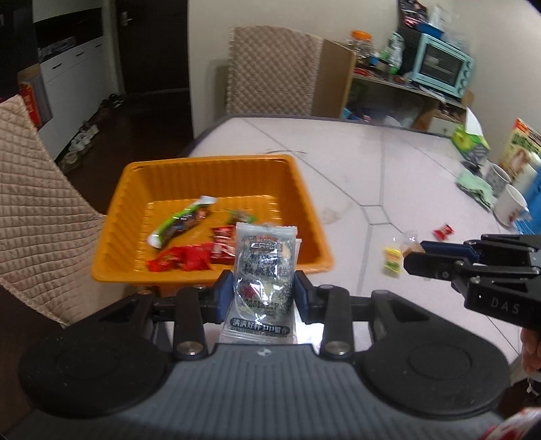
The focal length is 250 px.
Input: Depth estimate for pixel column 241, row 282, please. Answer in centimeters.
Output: I'd say 14.6 cm.
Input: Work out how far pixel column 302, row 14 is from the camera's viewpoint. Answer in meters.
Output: It's roughly 1.026 m from the lens.
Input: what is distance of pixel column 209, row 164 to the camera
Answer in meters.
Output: 0.382 m.
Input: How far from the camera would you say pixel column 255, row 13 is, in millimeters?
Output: It's about 1015 mm away.
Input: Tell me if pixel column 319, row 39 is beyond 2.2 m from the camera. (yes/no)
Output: no
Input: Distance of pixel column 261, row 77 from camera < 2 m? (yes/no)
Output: yes
